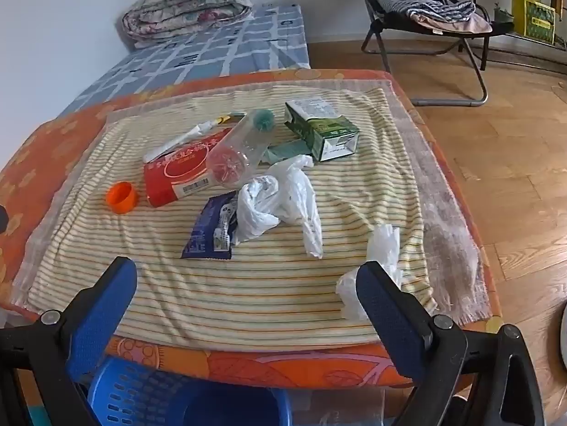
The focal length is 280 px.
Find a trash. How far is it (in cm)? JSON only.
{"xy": [281, 194], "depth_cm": 30.3}
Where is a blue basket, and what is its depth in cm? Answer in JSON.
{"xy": [150, 412], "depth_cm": 33.2}
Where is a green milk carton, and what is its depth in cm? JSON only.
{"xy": [327, 132], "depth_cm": 35.1}
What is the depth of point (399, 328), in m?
0.070
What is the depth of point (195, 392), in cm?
41.5
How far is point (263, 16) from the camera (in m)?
1.359
